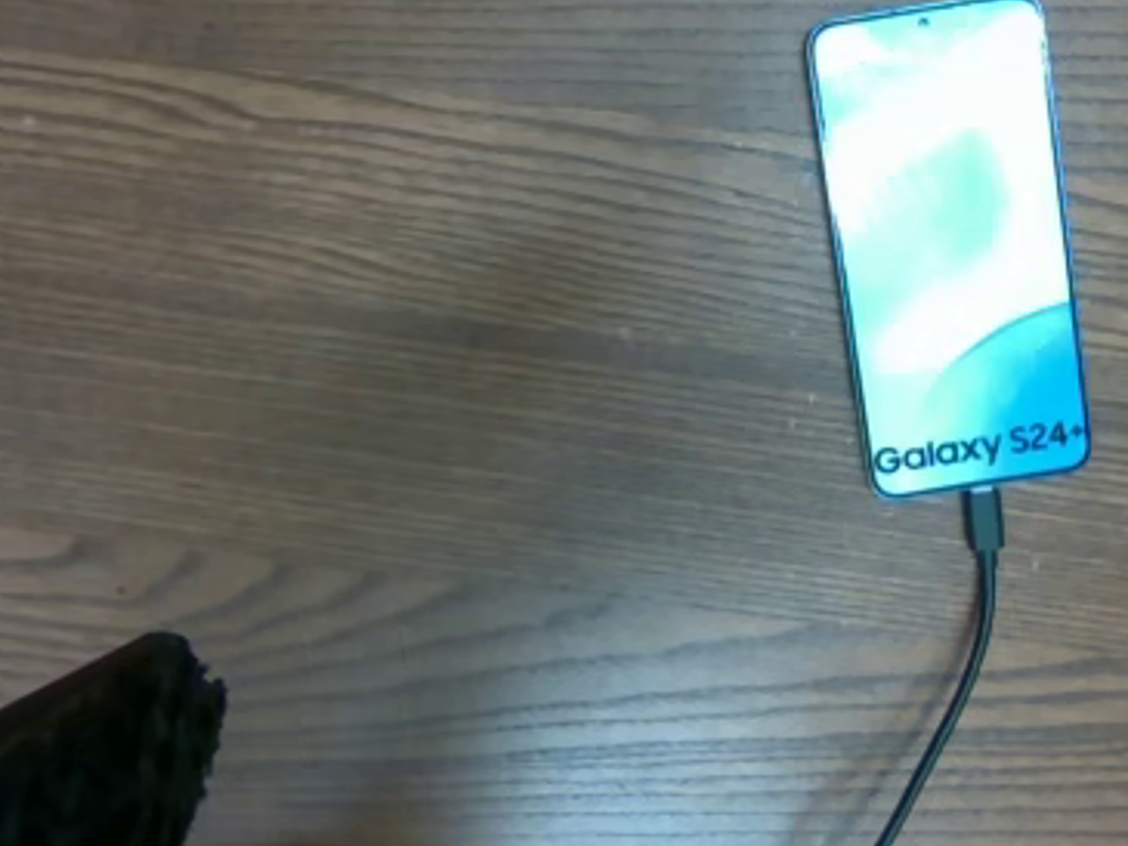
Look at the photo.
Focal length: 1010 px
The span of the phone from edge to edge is 0.075 meters.
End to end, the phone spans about 0.157 meters.
